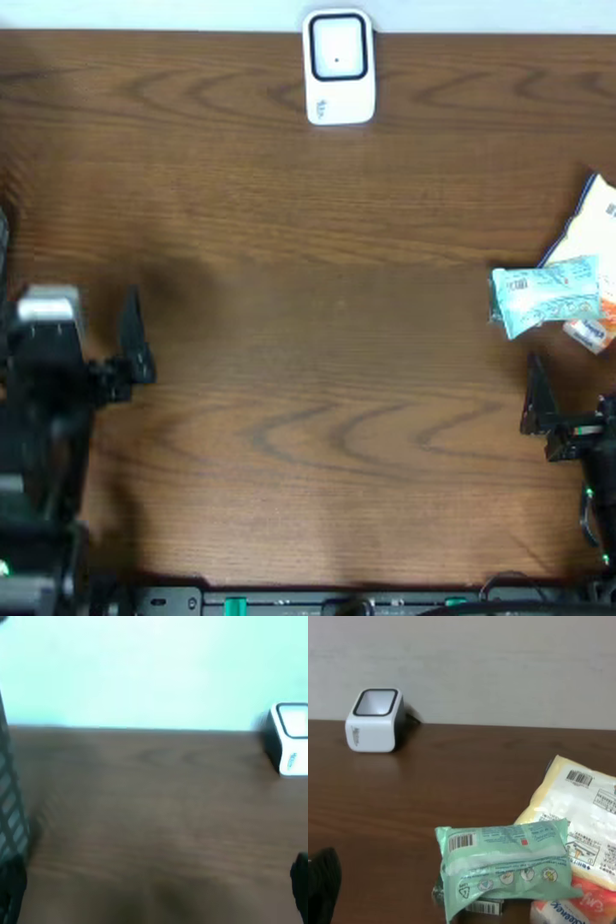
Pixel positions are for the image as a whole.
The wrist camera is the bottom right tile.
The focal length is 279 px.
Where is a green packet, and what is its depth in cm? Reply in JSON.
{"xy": [505, 867], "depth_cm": 22.7}
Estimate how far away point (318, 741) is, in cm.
55.7
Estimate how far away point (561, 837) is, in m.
0.258
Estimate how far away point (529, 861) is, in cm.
23.1
